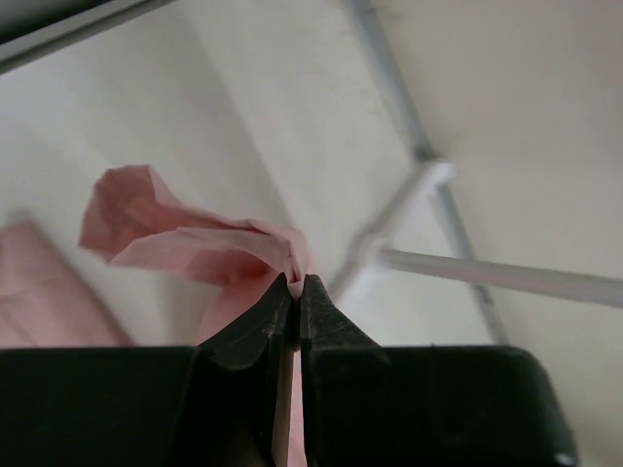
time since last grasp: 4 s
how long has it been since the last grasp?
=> it's been 4 seconds since the last grasp.
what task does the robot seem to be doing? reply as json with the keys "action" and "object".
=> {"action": "holding or moving", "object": "pink cloth"}
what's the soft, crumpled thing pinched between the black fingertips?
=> a piece of pink fabric
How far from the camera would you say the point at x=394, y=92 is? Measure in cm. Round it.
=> 51 centimeters
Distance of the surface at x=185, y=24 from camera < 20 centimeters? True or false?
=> false
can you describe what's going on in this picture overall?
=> a dark gripper at the bottom of the view is pinching a piece of soft pink fabric, with more pink material off to the left. behind it is a blurry pale surface with a thin light-coloured rod and a whitish joint on the right.
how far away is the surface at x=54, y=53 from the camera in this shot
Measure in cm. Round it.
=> 30 centimeters
